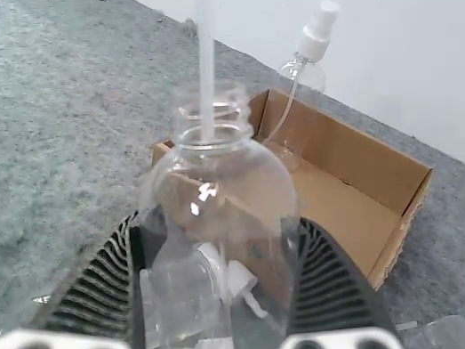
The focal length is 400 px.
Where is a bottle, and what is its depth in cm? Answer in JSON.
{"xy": [220, 192], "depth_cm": 10.5}
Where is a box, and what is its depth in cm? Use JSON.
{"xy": [363, 190], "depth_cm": 36.5}
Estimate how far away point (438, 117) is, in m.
0.45
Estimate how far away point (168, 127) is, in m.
0.38
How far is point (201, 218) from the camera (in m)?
0.11
